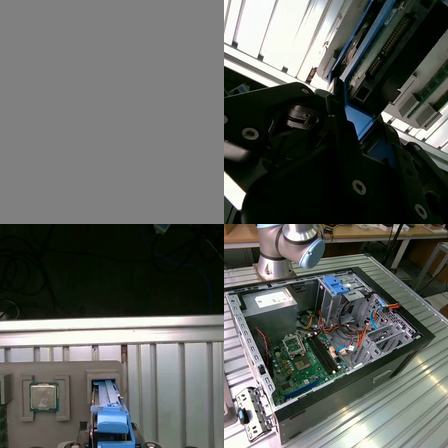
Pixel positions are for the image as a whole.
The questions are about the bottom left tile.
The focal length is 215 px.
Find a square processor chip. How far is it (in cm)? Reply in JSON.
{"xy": [43, 396], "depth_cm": 27.3}
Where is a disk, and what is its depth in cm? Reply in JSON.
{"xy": [108, 399], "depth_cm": 17.3}
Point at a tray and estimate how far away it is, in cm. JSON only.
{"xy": [71, 369], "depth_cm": 28.6}
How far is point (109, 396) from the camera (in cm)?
17.9
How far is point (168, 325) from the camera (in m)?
0.295
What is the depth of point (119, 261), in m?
1.114
